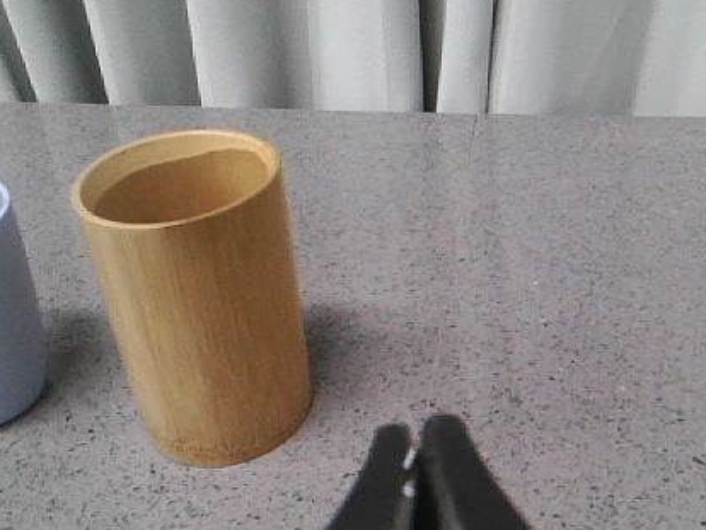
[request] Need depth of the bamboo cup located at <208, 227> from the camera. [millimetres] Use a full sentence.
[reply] Looking through the camera, the bamboo cup located at <208, 227> is about 309 millimetres away.
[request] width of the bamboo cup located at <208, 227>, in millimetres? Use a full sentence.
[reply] The span of the bamboo cup located at <208, 227> from edge to edge is 76 millimetres.
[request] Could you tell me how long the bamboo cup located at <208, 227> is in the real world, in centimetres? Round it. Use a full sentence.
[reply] The object referred to as the bamboo cup located at <208, 227> is roughly 15 centimetres long.
